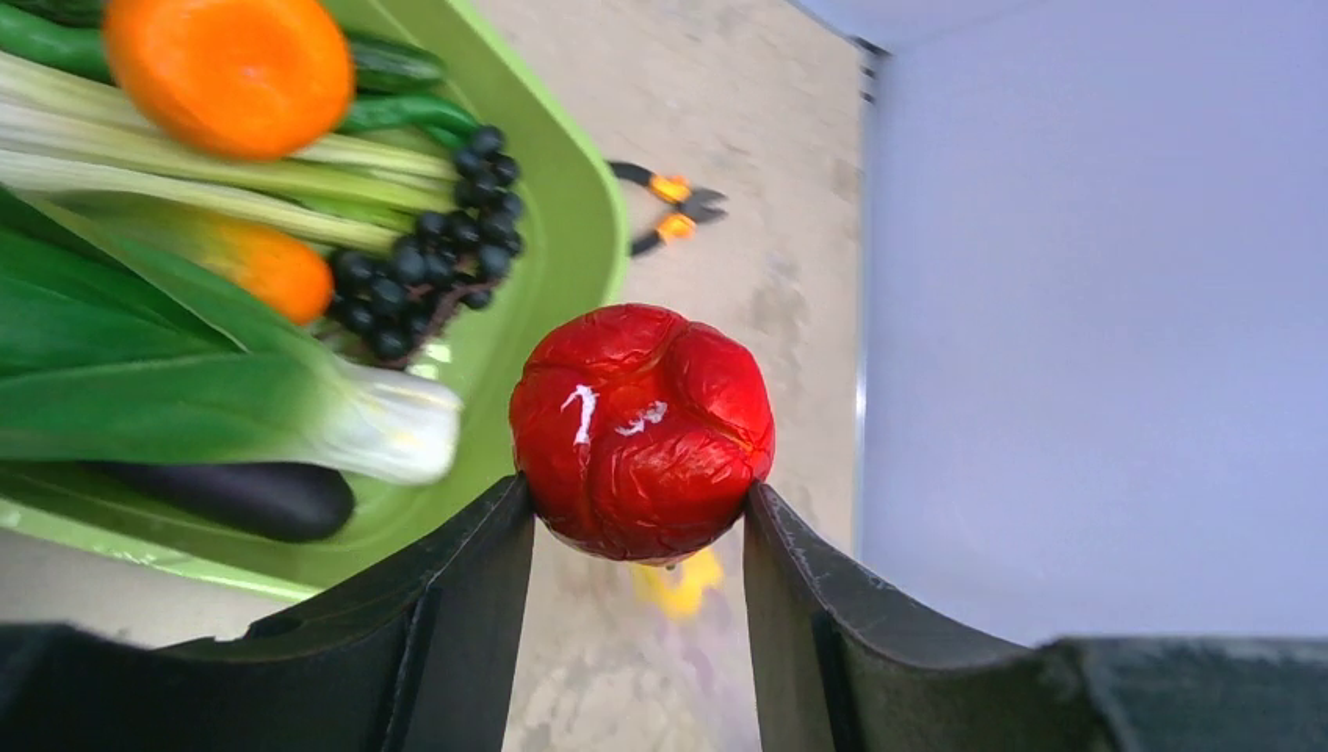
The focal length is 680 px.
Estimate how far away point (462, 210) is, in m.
0.38
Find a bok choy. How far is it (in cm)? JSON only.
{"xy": [158, 372], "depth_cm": 20.6}
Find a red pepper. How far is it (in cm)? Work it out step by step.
Position in the image: (638, 411)
Edge pixels: (587, 552), (690, 322)
Apparent size = sqrt((690 - 587)**2 + (552 - 322)**2) = 252 px
True size ~ 5.4 cm
Distance = focal length * true size / apparent size = 680 * 5.4 / 252 = 14.6 cm
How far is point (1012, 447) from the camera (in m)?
0.69
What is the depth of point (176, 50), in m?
0.25
